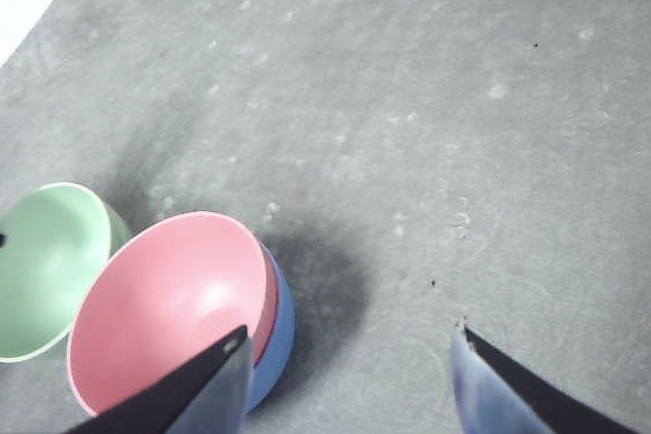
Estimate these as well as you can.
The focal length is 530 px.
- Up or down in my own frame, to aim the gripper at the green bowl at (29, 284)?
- Down.
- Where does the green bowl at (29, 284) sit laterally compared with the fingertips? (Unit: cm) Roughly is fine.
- Left 29 cm.
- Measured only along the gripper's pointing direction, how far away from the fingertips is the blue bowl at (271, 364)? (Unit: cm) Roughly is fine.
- 17 cm.
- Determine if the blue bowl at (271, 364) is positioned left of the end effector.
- Yes.
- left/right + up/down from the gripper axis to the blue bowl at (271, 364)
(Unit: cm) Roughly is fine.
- Left 5 cm; down 12 cm.
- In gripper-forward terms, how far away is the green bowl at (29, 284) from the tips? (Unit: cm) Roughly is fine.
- 31 cm.
